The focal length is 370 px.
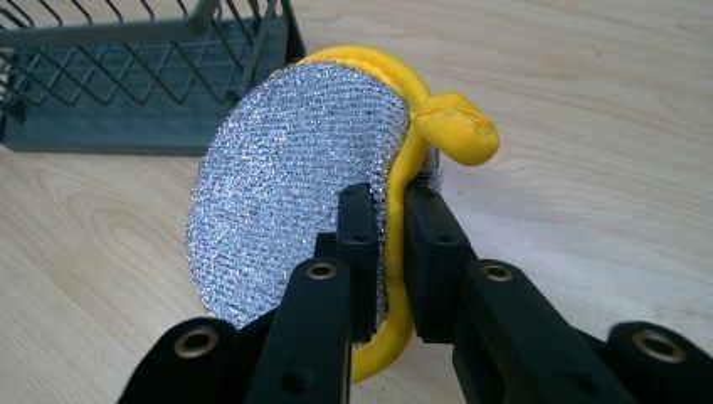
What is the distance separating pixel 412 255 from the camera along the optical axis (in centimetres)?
8.9

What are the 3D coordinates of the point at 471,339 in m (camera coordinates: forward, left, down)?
(0.072, -0.023, 0.027)

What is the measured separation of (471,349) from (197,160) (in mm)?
227

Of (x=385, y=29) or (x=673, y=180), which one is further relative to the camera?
(x=385, y=29)

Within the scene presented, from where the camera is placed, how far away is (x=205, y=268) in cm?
13.3

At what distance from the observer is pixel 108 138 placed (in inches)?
10.04

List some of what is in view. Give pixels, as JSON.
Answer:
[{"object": "dark wire basket", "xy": [135, 76]}]

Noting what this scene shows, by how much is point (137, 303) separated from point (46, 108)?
0.178 metres

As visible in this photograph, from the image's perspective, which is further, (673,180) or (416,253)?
(673,180)

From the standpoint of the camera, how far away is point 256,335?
65 mm

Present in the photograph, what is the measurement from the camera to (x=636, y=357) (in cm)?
5.3

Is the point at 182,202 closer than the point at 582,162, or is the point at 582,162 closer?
the point at 582,162

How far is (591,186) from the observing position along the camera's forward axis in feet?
0.637

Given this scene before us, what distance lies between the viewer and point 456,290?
78 millimetres

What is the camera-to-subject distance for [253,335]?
0.065 meters

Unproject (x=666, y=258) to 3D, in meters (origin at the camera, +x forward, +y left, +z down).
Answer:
(0.173, -0.148, 0.027)

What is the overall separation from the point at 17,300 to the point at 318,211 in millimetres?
239

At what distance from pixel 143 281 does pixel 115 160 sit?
0.337ft
